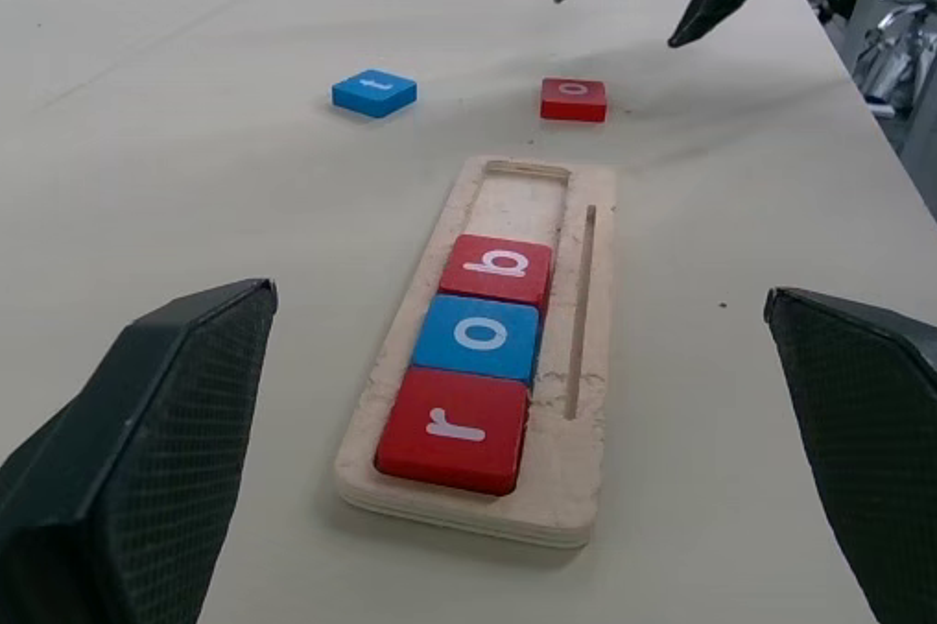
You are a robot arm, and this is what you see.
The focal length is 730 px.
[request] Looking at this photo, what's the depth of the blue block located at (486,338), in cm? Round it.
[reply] Its depth is about 21 cm.
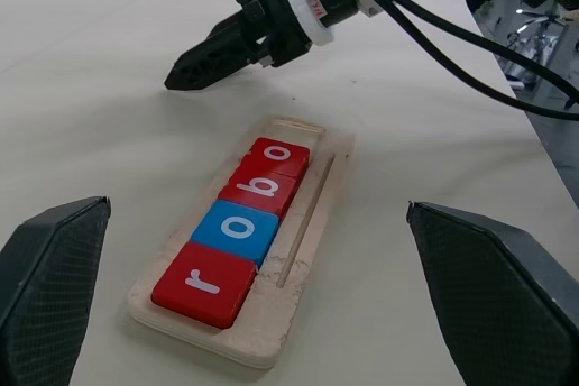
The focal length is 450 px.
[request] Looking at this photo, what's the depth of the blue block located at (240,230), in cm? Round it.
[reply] Its depth is about 21 cm.
